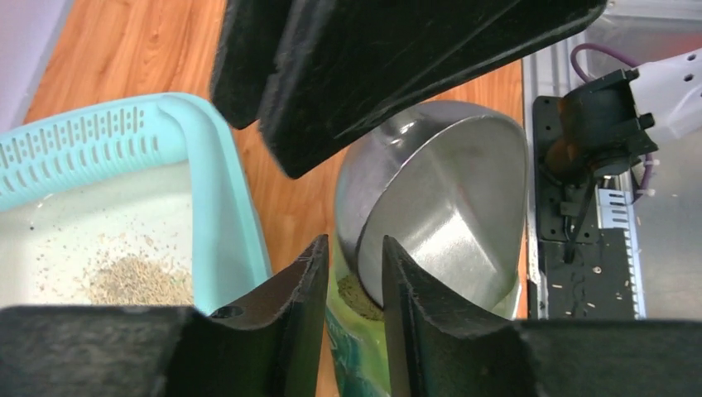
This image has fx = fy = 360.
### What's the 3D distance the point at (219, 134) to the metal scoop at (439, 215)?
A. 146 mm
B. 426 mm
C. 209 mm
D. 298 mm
D

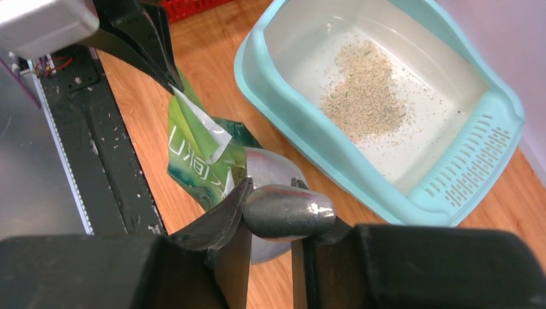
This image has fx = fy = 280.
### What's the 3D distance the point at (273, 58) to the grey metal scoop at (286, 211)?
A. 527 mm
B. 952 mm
A

